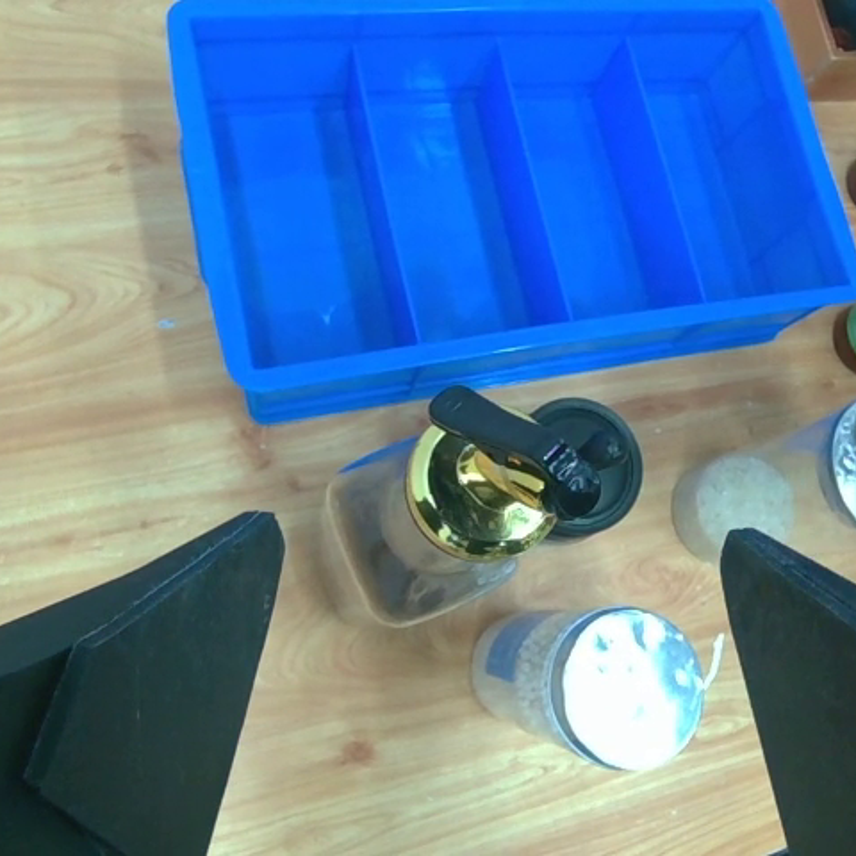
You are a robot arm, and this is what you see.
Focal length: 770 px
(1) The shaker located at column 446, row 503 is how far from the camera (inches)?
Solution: 6.4
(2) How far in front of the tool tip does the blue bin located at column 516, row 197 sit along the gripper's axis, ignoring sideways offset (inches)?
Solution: 12.4
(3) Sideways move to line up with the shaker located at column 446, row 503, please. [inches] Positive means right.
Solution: -0.4
